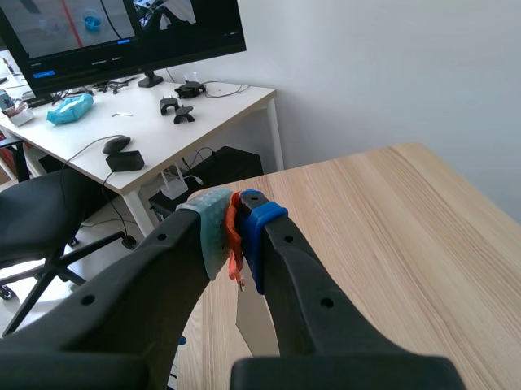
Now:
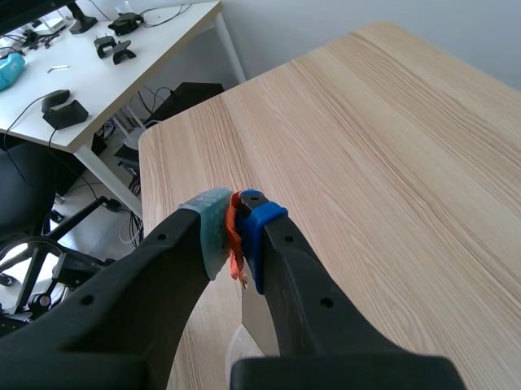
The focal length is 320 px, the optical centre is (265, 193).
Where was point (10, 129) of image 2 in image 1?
[70, 160]
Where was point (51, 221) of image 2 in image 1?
[67, 245]
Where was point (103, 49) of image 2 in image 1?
[166, 108]
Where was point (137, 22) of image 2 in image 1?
[200, 90]
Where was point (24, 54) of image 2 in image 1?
[94, 94]
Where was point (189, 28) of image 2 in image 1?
[245, 107]
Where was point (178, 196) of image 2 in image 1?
hidden
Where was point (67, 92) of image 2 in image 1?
[128, 139]
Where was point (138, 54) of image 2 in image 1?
[197, 119]
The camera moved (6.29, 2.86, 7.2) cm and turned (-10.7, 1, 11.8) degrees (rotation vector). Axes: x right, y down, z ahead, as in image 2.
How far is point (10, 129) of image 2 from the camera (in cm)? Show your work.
Same point in image 1: (70, 160)
Lens distortion: too large to triangulate
Depth by eye: about 91.3 cm
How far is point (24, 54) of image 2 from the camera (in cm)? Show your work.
Same point in image 1: (94, 94)
Lens distortion: small
With the camera's turn undone = (94, 94) rotated by (10.7, -1, -11.8) degrees = (50, 65)
Disparity in x = 50 - 24 = 26 px
Pixels from centre = 50 - 265 = -215 px
Depth = (focal length * move right - pixels from centre * move ahead) / disparity = (320 * 6.29 - (-215) * 7.2) / 26 = (2012.8 - (-1548)) / 26 = 3560.8 / 26 = 137.0 cm
